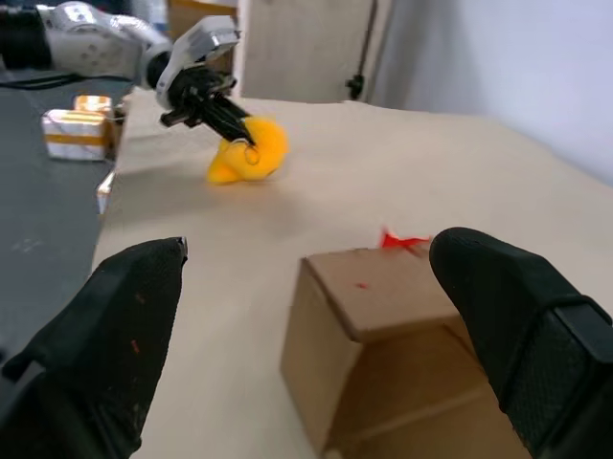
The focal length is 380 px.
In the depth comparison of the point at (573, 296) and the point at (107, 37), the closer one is the point at (573, 296).
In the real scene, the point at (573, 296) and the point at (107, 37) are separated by 43.9 centimetres, point to point.
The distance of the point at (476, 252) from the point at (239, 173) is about 36.9 centimetres.
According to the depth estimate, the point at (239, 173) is 42.9 centimetres from the camera.
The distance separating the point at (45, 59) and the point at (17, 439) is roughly 42.4 centimetres.
